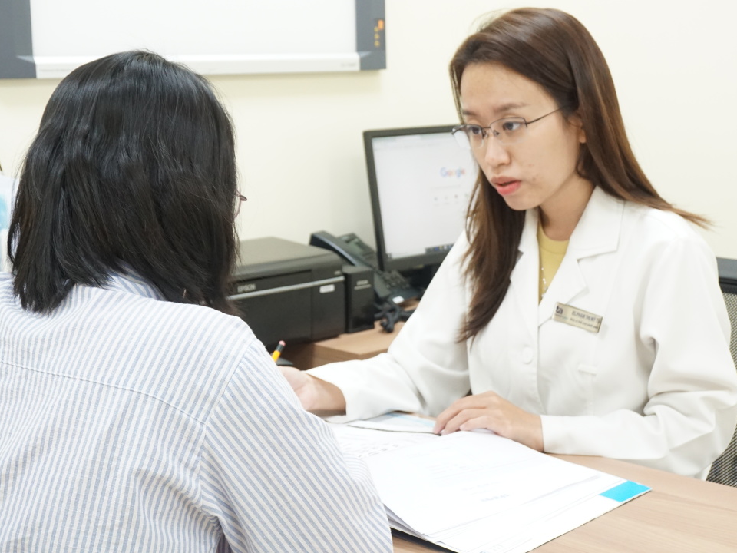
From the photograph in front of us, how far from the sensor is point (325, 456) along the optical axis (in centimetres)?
86

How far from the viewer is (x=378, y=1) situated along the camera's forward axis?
2619 millimetres

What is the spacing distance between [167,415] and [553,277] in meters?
1.03

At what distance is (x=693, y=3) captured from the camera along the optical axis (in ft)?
9.60

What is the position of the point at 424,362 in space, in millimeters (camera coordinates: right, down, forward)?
(111, 170, 1712)

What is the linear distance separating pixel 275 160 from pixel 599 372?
129 cm

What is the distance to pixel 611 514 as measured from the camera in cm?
113

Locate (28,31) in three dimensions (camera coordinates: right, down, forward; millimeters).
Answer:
(-767, -552, 1961)

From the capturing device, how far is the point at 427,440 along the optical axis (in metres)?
1.37

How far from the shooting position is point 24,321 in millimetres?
880

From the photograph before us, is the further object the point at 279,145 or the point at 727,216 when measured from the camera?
the point at 727,216

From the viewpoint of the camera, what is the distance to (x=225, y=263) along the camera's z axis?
100cm

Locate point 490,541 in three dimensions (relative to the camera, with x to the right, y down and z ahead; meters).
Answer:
(0.15, 0.32, 1.04)

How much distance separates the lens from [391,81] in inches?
109

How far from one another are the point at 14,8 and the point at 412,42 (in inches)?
49.9

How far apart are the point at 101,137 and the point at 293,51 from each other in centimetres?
165

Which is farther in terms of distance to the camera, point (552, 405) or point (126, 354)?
point (552, 405)

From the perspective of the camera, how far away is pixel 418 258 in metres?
2.61

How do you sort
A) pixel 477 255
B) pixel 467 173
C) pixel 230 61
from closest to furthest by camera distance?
pixel 477 255 < pixel 230 61 < pixel 467 173

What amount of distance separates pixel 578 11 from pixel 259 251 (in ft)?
5.22

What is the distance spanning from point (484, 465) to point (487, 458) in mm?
32

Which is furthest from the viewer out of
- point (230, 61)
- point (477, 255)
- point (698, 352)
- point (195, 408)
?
point (230, 61)

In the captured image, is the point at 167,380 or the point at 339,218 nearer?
the point at 167,380
